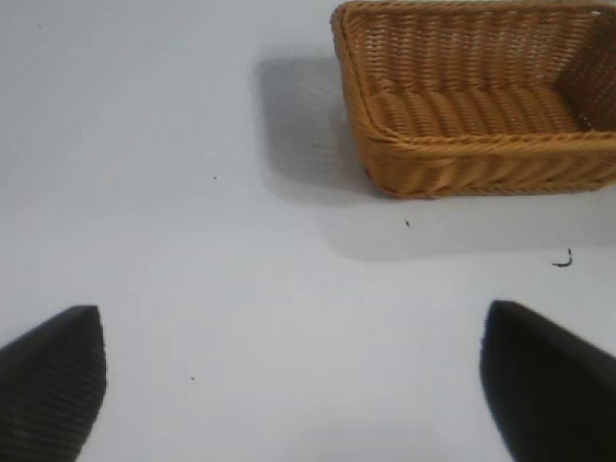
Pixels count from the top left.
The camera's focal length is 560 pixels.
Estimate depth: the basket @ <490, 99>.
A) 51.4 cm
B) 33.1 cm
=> A
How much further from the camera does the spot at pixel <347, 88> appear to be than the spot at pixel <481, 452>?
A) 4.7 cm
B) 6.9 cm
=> B
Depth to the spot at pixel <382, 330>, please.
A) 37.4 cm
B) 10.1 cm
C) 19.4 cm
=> A
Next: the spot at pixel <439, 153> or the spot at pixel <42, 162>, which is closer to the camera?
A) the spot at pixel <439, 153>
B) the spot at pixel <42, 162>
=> A
